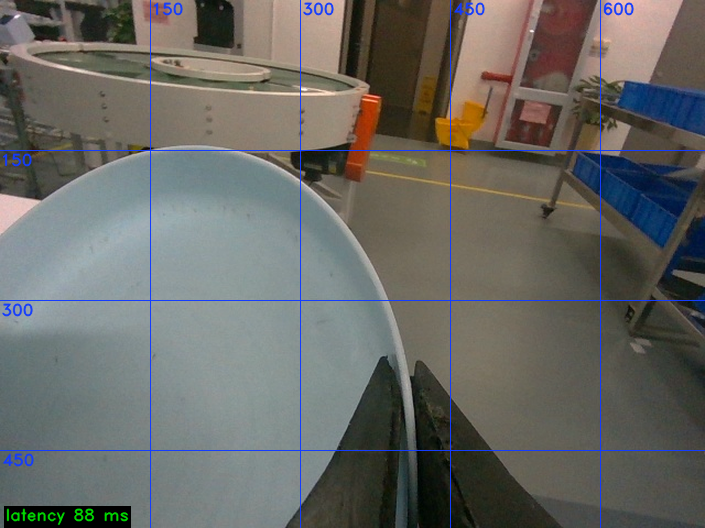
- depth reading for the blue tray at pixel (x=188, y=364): 13.1 centimetres
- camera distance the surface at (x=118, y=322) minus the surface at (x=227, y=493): 3.2 centimetres
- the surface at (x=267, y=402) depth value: 11.9 centimetres
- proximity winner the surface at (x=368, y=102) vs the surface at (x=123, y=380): the surface at (x=123, y=380)
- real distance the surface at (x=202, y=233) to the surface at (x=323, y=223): 4.7 centimetres
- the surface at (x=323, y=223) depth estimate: 12.3 centimetres
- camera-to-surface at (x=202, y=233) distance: 14.5 centimetres
